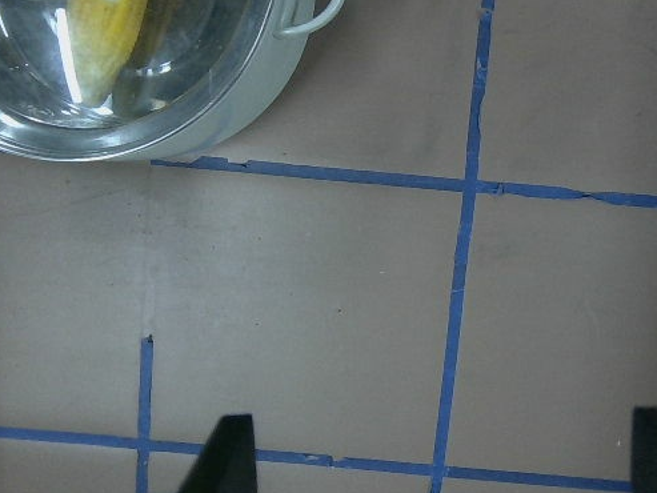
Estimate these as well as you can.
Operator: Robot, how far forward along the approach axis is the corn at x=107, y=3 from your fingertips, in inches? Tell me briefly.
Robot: About 9.2 inches, forward only.
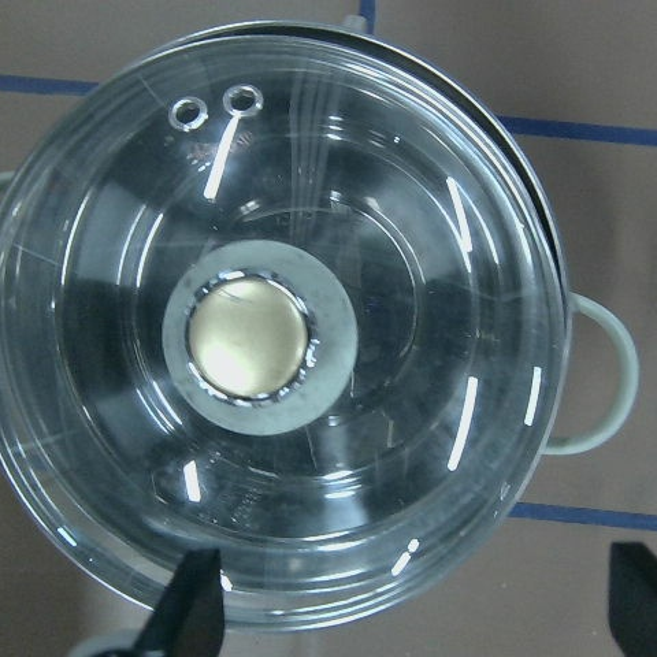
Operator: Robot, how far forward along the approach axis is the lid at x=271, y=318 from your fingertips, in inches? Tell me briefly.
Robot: About 1.9 inches, forward only.
